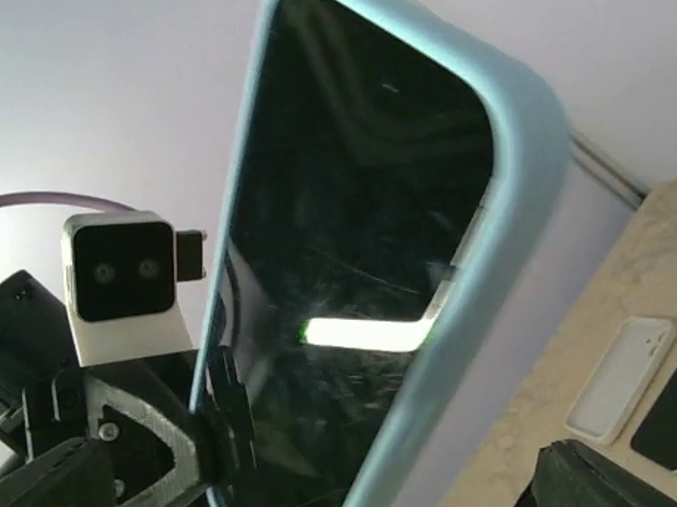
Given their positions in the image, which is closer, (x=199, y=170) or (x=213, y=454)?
(x=213, y=454)

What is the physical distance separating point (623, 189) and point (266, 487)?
84.2cm

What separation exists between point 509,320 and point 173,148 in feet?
1.729

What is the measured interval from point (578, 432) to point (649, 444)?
3.49 inches

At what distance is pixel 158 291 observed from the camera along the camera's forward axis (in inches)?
9.64

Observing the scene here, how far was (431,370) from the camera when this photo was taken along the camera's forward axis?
0.293ft

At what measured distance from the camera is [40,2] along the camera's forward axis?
71.6 cm

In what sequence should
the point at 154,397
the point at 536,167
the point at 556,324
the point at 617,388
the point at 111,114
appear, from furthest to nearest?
the point at 556,324, the point at 111,114, the point at 617,388, the point at 154,397, the point at 536,167

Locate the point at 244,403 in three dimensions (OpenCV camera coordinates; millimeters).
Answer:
(-25, 39, 149)

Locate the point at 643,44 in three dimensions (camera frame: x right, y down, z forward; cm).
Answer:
(31.0, -21.2, 59.7)

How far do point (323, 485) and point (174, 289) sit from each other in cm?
15.2

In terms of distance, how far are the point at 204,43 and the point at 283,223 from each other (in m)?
0.705

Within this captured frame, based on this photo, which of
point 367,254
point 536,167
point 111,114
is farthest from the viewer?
point 111,114

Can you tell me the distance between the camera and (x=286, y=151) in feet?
0.391

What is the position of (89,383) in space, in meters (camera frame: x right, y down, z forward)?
(-0.095, 0.050, 0.216)

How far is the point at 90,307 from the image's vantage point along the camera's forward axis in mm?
230

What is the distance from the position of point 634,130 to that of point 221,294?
0.735 meters

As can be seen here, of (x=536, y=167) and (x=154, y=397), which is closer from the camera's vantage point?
(x=536, y=167)

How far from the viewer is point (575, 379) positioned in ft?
2.310

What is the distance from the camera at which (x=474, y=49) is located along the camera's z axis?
81 millimetres

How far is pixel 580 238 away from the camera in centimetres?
85.5

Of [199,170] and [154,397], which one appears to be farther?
[199,170]

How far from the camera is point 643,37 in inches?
23.19
